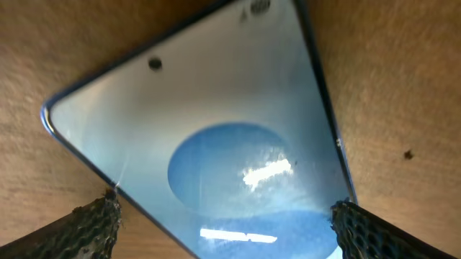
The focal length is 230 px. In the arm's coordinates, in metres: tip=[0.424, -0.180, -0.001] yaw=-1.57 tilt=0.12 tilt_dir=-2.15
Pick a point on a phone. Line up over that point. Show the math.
Phone: at (199, 124)
Where the gripper would land: (227, 203)
Gap right in the picture ≈ -0.010 m
Gap up in the picture ≈ 0.039 m
Picture right, in the arm's axes = (cos(yaw), sin(yaw)) = (cos(-1.57), sin(-1.57)) = (0.001, -1.000)
Picture up, in the arm's axes = (-sin(yaw), cos(yaw)) = (1.000, 0.001)
Move = gap right × picture right + gap up × picture up = -0.010 × (0.001, -1.000) + 0.039 × (1.000, 0.001) = (0.039, 0.010) m
Goal = tip + move = (0.424, -0.180) + (0.039, 0.010) = (0.463, -0.170) m
Distance to move = √(0.039² + 0.010²) = 0.040 m
Already lined up (within 0.02 m)? 0.040 ≥ 0.02, so no
